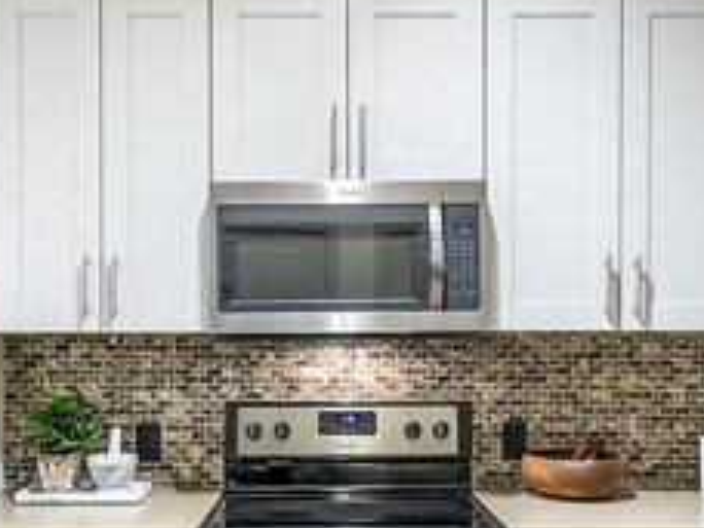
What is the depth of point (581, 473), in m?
2.865
